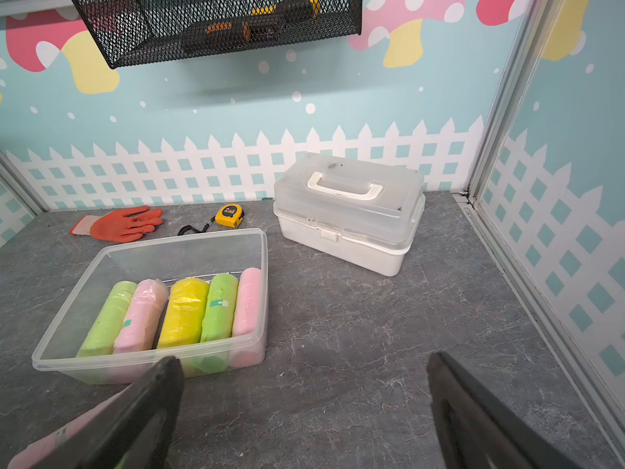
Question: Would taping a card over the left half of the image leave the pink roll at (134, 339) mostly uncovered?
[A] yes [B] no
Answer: [B] no

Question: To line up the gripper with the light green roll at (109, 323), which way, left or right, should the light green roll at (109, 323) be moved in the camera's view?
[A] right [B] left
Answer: [A] right

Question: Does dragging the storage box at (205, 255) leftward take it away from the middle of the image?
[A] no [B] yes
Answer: [B] yes

